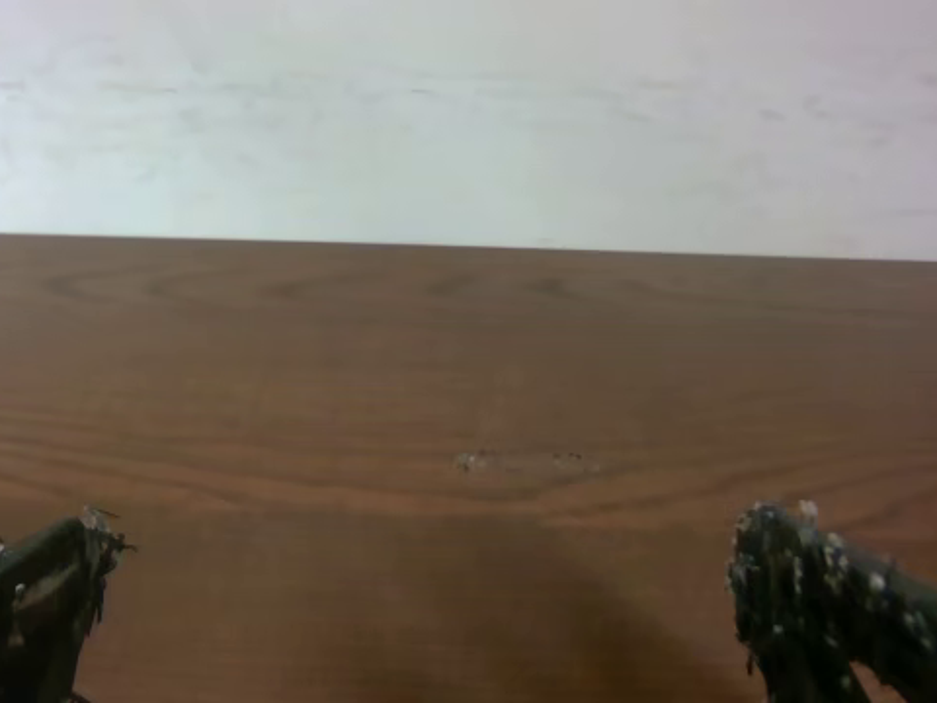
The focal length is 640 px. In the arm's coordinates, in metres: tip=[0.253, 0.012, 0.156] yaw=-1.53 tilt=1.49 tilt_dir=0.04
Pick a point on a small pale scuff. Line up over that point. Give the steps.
Small pale scuff: pixel (520, 463)
Where the gripper would land: below the picture
Offset right in the picture ≈ 0.061 m
Offset up in the picture ≈ 0.216 m
Picture right, in the arm's axes = (cos(yaw), sin(yaw)) = (cos(-1.53), sin(-1.53)) = (0.041, -0.999)
Picture up, in the arm's axes = (-sin(yaw), cos(yaw)) = (0.999, 0.041)
Move = offset right × picture right + offset up × picture up = 0.061 × (0.041, -0.999) + 0.216 × (0.999, 0.041) = (0.218, -0.052) m
New position = tip + move = (0.253, 0.012) + (0.218, -0.052) = (0.471, -0.040) m
Distance to move = √(0.218² + (-0.052)²) = 0.224 m
Lined up already (within 0.02 m)? 0.224 ≥ 0.02, so no
